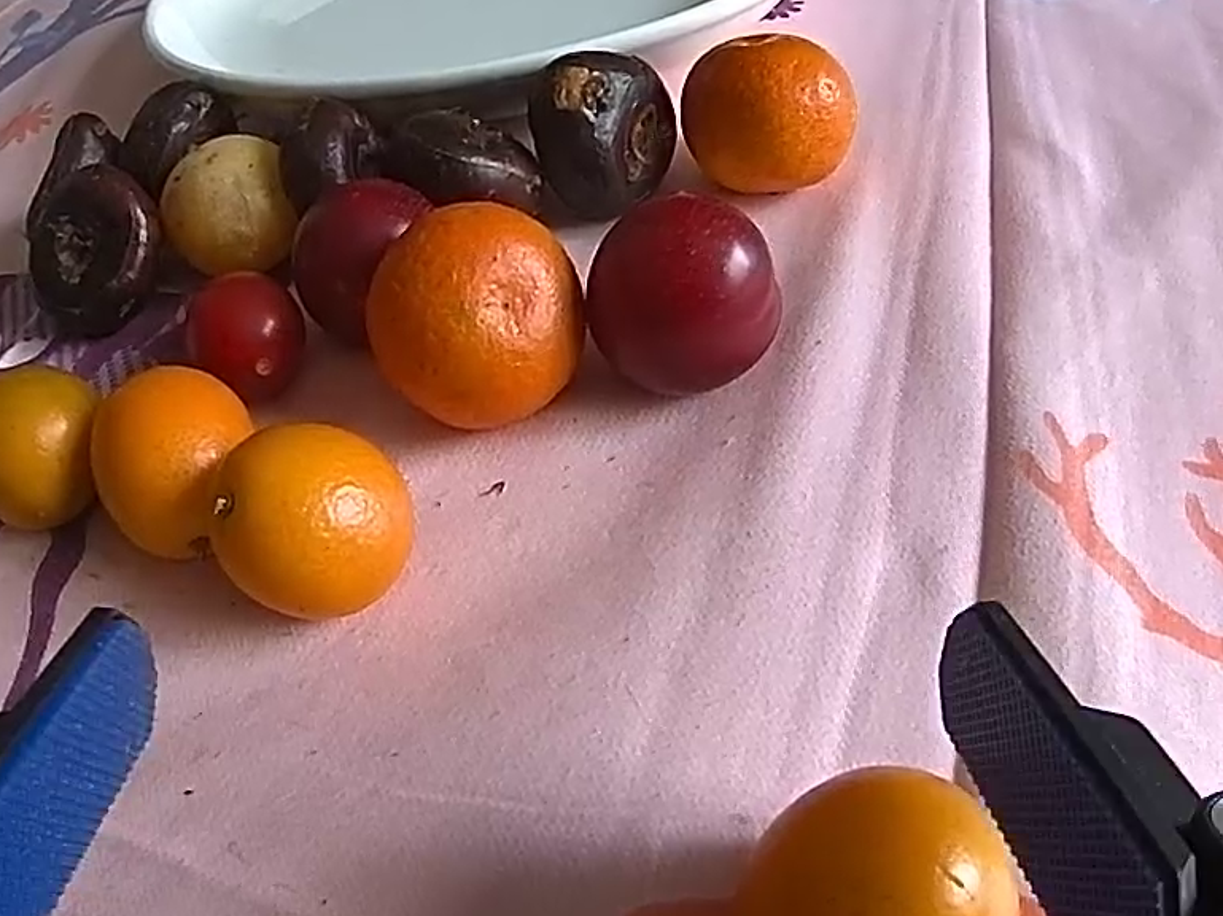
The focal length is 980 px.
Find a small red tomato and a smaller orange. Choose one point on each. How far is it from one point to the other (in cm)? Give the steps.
Small red tomato: pixel (240, 322), depth: about 21.3 cm
Smaller orange: pixel (770, 99), depth: about 23.1 cm
Offset in the image plane: about 13.5 cm
Depth offset = 23.1 - 21.3 = 1.8 cm
Straight-line distance = sqrt(offset in the image plane^2 + depth offset^2) = sqrt(13.5^2 + 1.8^2) = 13.6 cm
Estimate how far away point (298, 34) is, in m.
0.360
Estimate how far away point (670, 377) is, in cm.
19.6
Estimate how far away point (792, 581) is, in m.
0.167
